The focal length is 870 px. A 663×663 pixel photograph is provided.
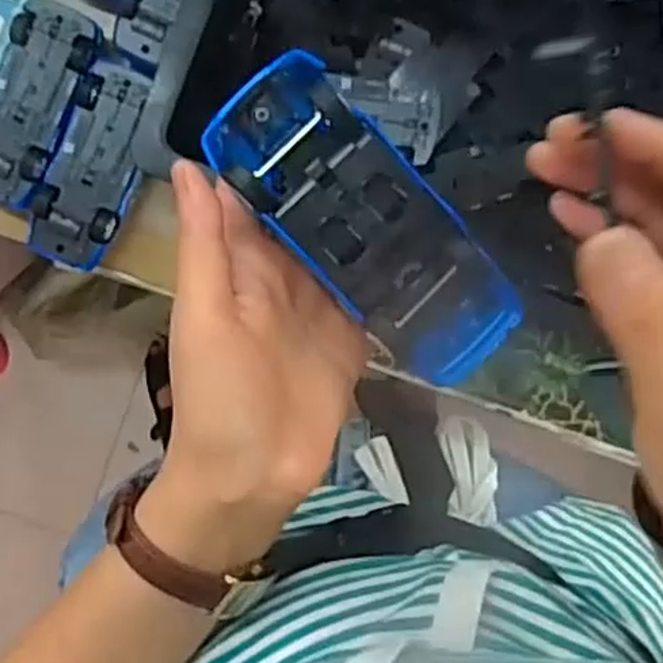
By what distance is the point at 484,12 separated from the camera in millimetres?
525

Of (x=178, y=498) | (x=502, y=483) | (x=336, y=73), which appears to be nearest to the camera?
(x=178, y=498)

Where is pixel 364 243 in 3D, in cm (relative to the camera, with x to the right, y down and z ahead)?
(1.2, -3.2, 31.6)

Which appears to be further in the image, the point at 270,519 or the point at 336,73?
the point at 336,73

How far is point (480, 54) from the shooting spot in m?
0.531

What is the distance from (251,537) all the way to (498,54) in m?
0.354

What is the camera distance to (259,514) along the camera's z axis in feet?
0.997

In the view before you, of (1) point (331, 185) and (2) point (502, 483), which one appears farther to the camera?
(2) point (502, 483)

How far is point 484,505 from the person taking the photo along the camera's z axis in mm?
406

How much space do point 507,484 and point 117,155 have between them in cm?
31.9

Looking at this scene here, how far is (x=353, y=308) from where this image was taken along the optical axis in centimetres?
31.8

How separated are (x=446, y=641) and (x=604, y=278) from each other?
153 millimetres

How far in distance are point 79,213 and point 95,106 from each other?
69 millimetres

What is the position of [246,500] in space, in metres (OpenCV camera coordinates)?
(-0.029, 0.058, 0.298)

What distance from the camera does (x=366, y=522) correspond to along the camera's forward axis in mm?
379

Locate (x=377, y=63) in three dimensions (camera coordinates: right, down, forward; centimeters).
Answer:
(2.8, -16.6, 53.5)

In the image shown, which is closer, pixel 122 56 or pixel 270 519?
pixel 270 519

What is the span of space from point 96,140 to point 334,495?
288mm

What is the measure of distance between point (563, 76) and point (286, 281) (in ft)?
0.981

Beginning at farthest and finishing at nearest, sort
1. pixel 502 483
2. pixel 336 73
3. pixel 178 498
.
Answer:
pixel 336 73
pixel 502 483
pixel 178 498

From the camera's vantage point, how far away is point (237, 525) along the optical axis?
301mm

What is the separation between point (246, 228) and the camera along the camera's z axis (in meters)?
0.318

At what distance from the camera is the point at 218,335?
285 mm
